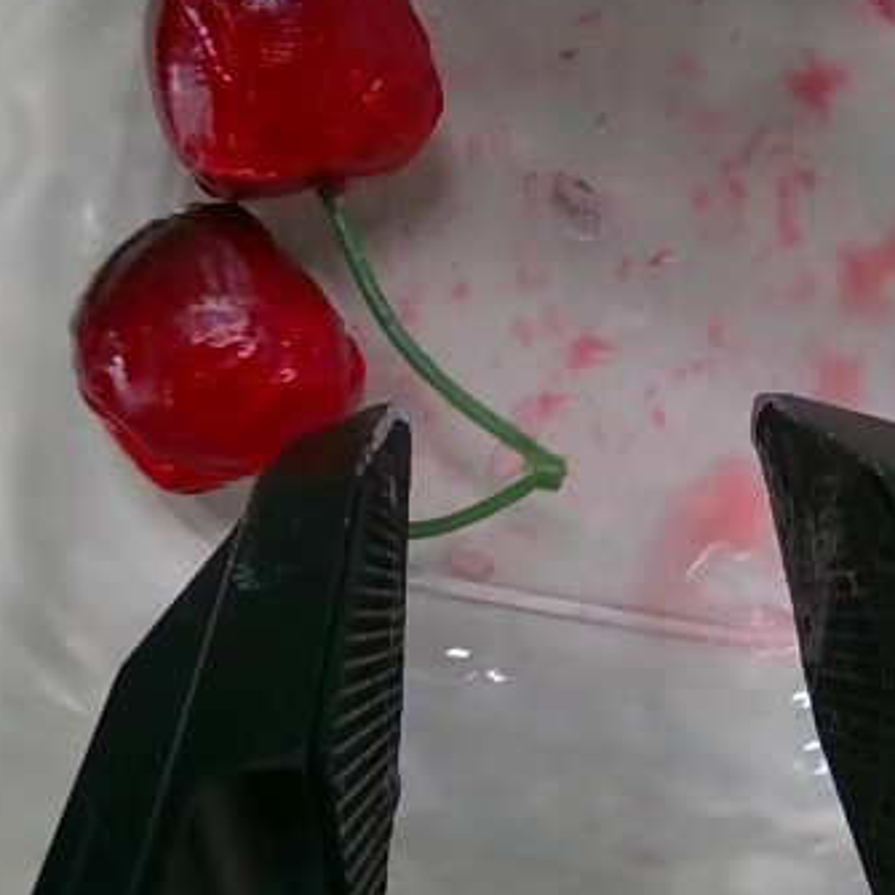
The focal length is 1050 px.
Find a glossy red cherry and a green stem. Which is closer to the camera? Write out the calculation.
Glossy red cherry: at (295, 81), depth ≈ 10.2 cm
Green stem: at (543, 468), depth ≈ 12.9 cm
Comparison: 10.2 < 12.9
Closer to the camera: glossy red cherry
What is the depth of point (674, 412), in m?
0.129
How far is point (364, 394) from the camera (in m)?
0.127
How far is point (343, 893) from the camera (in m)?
0.063
